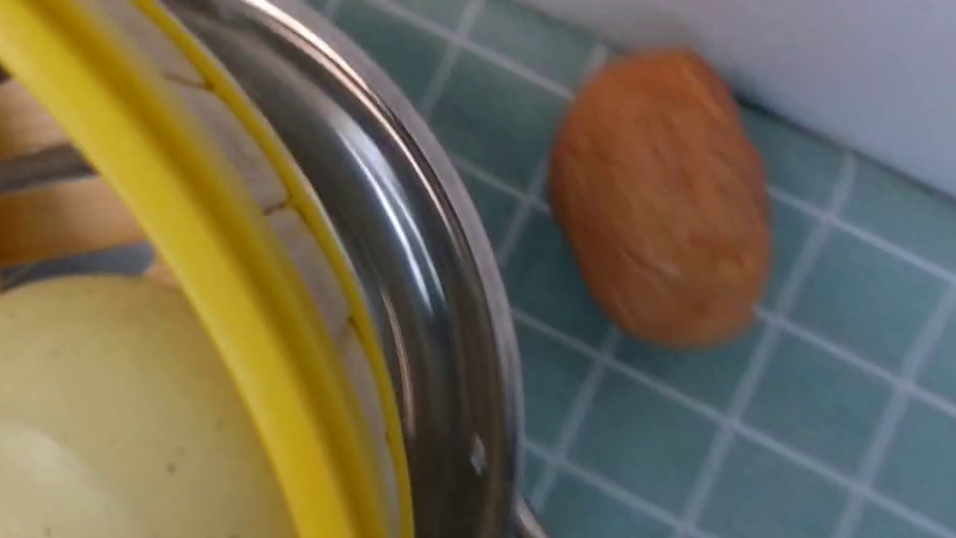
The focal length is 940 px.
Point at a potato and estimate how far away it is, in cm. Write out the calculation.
Location: (657, 178)
Opposite edges: (605, 69), (725, 338)
Size in the image = sqrt((725 - 605)**2 + (338 - 69)**2) = 295 px
Real size ~ 9.1 cm
Distance = focal length * real size / size in the image = 940 * 9.1 / 295 = 29.0 cm
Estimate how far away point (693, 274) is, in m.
0.286
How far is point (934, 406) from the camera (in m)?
0.318
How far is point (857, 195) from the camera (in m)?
0.325
